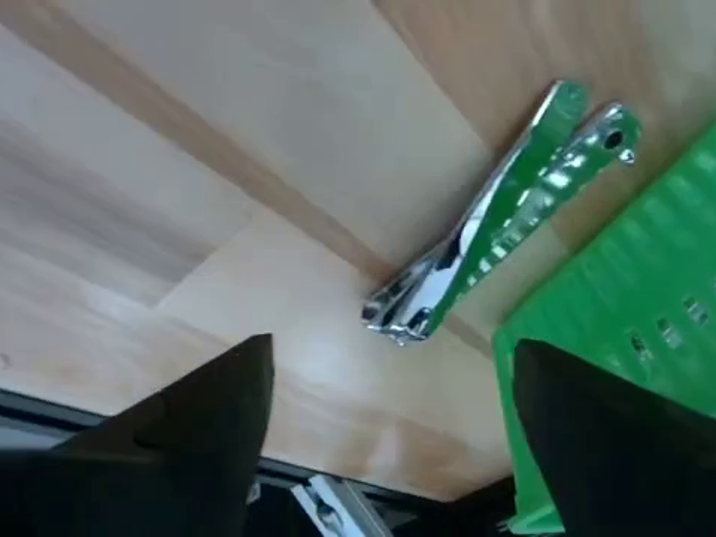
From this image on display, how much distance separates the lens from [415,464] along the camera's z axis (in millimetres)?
228

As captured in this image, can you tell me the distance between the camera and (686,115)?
108 millimetres

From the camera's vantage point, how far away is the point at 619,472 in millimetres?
71

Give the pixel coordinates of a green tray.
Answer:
[706,299]

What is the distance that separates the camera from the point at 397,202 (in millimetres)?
112

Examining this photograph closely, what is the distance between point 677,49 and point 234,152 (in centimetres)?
9.0

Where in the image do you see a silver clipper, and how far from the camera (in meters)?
(497, 237), 0.116 meters

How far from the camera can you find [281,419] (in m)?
0.18

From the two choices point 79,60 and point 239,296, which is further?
point 239,296

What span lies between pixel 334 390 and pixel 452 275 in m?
0.07

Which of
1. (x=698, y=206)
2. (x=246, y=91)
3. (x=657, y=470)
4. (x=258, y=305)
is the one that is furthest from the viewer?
(x=258, y=305)

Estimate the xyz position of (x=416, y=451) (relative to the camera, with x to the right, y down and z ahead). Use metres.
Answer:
(0.026, 0.082, 0.217)

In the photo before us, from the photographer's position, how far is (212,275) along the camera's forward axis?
0.390 ft

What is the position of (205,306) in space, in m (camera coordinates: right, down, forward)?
(-0.040, 0.010, 0.127)

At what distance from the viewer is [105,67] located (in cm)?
8.0

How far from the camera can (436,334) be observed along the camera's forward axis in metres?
0.15

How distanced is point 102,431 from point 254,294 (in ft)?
0.22

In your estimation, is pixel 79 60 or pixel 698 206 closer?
pixel 79 60

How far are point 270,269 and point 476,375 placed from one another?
0.09 metres
